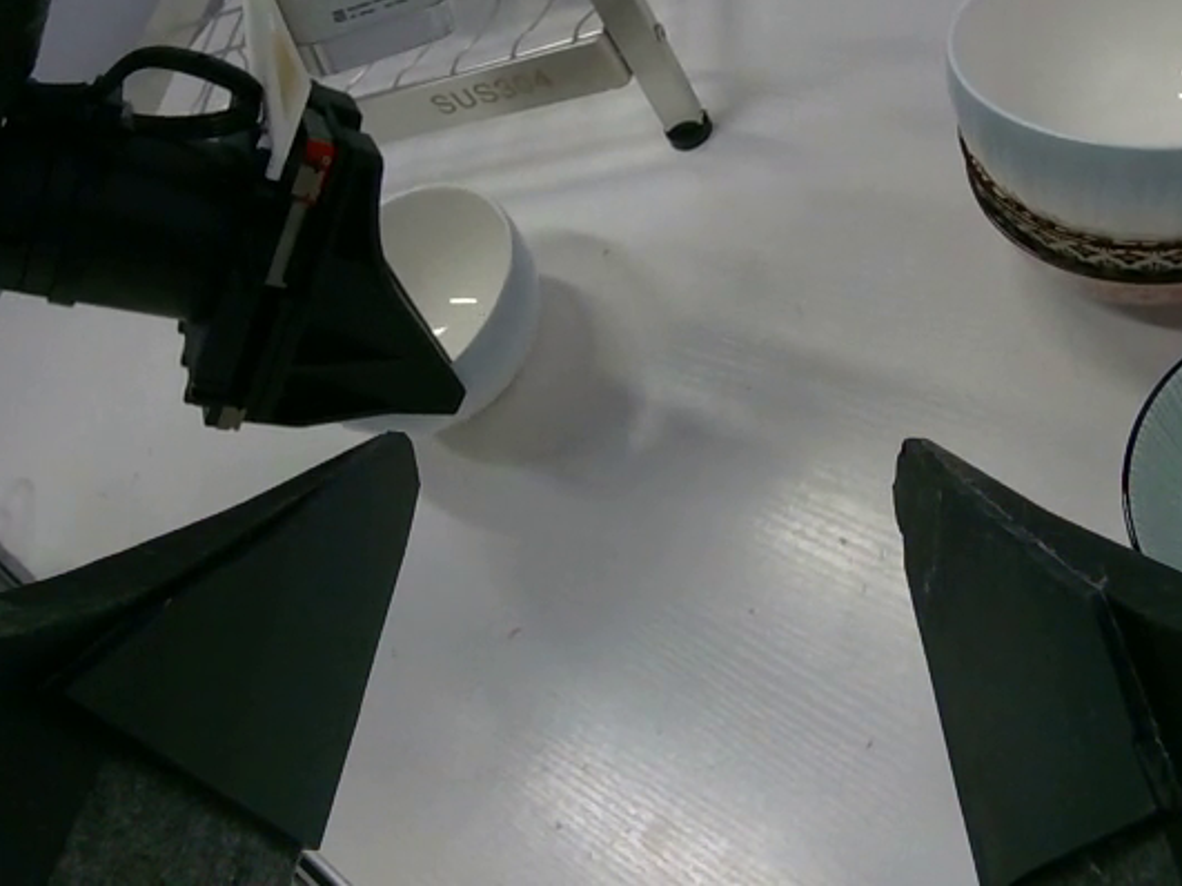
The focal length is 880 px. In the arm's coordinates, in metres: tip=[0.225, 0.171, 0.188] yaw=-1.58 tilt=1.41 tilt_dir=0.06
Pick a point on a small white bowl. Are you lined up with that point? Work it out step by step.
Small white bowl: pixel (457, 252)
Where the gripper would land if it went straight down: (888, 651)
Error right in the image ≈ -0.180 m
Error up in the image ≈ 0.192 m
Image right, in the arm's axes = (cos(yaw), sin(yaw)) = (cos(-1.58), sin(-1.58)) = (-0.009, -1.000)
Image up, in the arm's axes = (-sin(yaw), cos(yaw)) = (1.000, -0.009)
Move = error right × image right + error up × image up = -0.180 × (-0.009, -1.000) + 0.192 × (1.000, -0.009) = (0.194, 0.178) m
Goal = tip + move = (0.225, 0.171) + (0.194, 0.178) = (0.419, 0.349) m
Distance to move = √(0.194² + 0.178²) = 0.263 m
Lined up (within 0.02 m)? 0.263 ≥ 0.02, so no
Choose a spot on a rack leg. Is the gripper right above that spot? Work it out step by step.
Rack leg: pixel (626, 16)
Where the gripper would land if it went straight down: (888, 651)
Error right in the image ≈ -0.066 m
Error up in the image ≈ 0.252 m
Image right, in the arm's axes = (cos(yaw), sin(yaw)) = (cos(-1.58), sin(-1.58)) = (-0.009, -1.000)
Image up, in the arm's axes = (-sin(yaw), cos(yaw)) = (1.000, -0.009)
Move = error right × image right + error up × image up = -0.066 × (-0.009, -1.000) + 0.252 × (1.000, -0.009) = (0.253, 0.064) m
Goal = tip + move = (0.225, 0.171) + (0.253, 0.064) = (0.478, 0.235) m
Distance to move = √(0.253² + 0.064²) = 0.261 m
Lined up (within 0.02 m)? 0.261 ≥ 0.02, so no
